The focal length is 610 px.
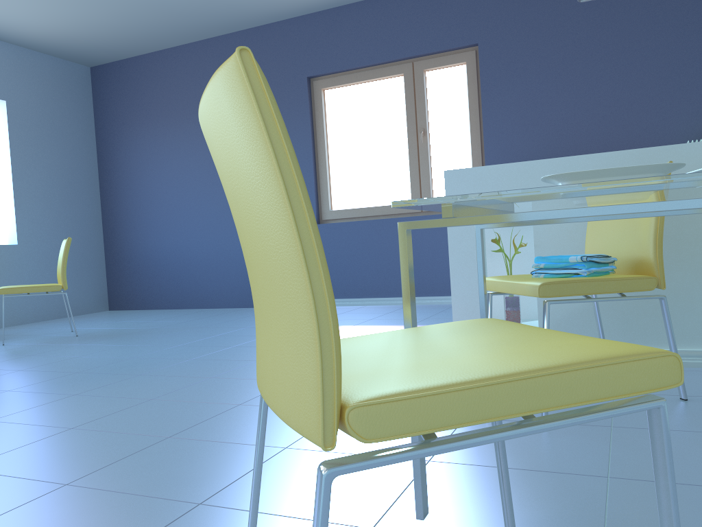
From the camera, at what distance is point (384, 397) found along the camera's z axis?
58cm

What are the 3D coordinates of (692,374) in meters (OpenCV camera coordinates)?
(1.17, 0.38, 2.08)

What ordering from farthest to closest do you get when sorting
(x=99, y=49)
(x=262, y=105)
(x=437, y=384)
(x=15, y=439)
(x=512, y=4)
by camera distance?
(x=99, y=49) → (x=512, y=4) → (x=15, y=439) → (x=437, y=384) → (x=262, y=105)

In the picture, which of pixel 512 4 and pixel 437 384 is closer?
pixel 437 384

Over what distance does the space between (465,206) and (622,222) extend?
0.99 m

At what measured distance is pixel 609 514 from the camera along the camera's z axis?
1103mm

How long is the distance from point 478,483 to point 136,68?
227 inches

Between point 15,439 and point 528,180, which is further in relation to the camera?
point 528,180

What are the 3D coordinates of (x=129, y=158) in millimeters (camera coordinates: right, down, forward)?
(-2216, -1045, 6076)

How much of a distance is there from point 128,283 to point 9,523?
5.19 meters

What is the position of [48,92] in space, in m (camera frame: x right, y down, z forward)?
(-2.86, -1.61, 5.75)

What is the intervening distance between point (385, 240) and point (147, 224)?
2.53 meters

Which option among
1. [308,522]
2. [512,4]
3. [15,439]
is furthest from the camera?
[512,4]

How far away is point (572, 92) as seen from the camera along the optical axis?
4.35 metres

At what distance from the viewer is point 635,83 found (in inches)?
165

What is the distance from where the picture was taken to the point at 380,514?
1161mm

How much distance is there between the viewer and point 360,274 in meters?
5.11

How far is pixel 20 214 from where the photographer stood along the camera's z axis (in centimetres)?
543

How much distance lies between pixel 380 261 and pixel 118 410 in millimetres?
3150

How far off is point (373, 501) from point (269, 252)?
0.79 meters

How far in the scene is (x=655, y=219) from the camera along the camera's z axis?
5.78 feet

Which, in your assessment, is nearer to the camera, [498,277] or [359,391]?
[359,391]

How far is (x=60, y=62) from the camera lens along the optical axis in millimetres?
5893
